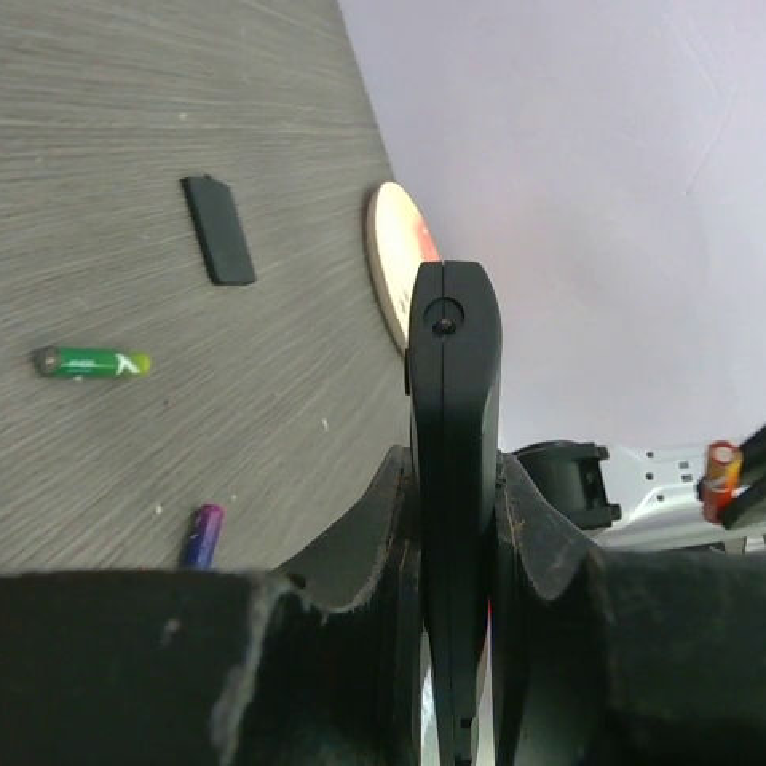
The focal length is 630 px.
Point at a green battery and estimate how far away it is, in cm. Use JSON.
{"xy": [56, 359], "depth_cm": 21.4}
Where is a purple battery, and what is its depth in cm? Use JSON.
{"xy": [201, 543], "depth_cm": 26.1}
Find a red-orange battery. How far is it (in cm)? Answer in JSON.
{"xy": [722, 471], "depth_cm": 20.8}
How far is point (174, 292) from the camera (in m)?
0.292
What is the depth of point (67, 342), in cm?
22.8
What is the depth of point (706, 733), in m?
0.029
